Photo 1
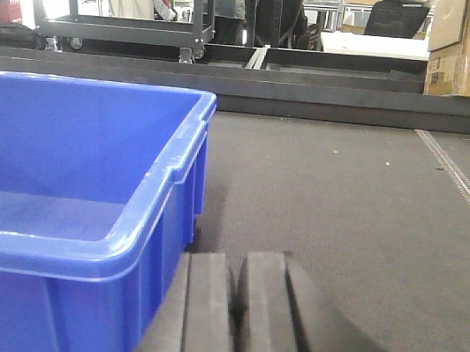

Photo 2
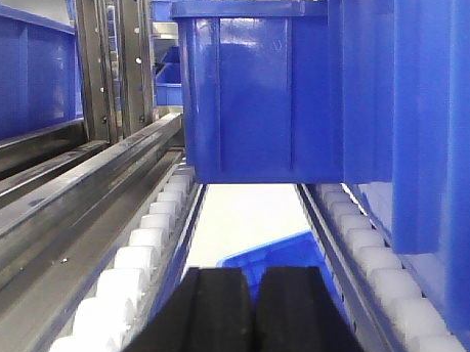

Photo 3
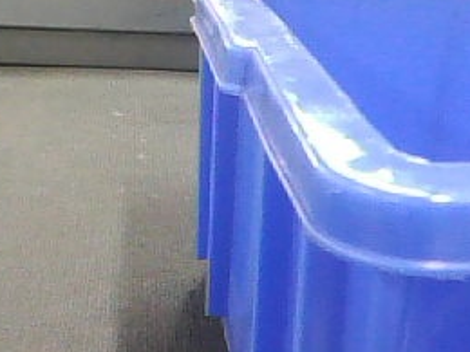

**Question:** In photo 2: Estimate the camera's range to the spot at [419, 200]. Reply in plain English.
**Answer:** It's about 248 millimetres away.

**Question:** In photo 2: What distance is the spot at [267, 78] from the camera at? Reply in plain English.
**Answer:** Roughly 504 millimetres from the viewpoint.

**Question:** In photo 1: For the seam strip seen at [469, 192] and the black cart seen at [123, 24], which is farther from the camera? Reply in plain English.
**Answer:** The farther one is the black cart.

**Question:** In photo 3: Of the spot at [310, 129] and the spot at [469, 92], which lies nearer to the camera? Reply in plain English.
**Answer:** Should be the spot at [310, 129].

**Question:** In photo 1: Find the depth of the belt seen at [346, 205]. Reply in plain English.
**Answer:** Somewhere near 648 millimetres.

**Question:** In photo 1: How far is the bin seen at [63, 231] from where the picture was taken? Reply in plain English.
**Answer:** Around 541 millimetres.

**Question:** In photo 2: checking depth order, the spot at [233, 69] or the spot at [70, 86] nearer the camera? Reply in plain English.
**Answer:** The spot at [233, 69] sits closer.

